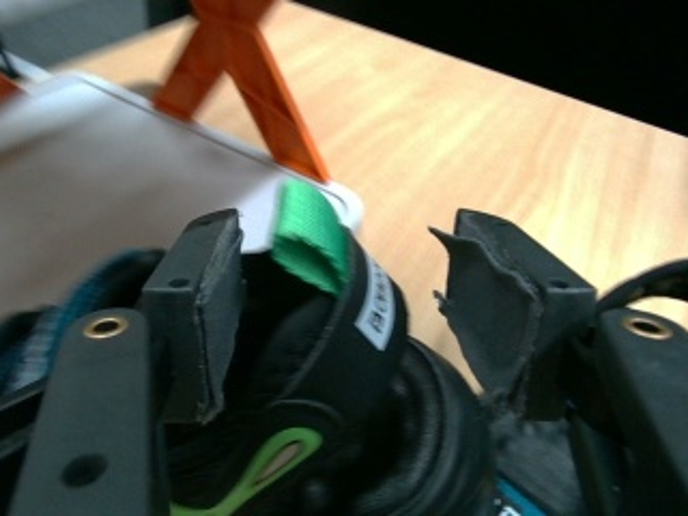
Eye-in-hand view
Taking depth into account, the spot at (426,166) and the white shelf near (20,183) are 255 mm apart.
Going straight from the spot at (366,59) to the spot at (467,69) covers 96 mm.
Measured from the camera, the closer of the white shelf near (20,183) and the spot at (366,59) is the white shelf near (20,183).
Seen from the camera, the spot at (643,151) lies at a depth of 381 mm.
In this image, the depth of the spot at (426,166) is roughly 331 mm.
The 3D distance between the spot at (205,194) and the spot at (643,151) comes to 339 mm.
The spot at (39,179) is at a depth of 257 mm.
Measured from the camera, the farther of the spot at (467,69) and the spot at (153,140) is the spot at (467,69).
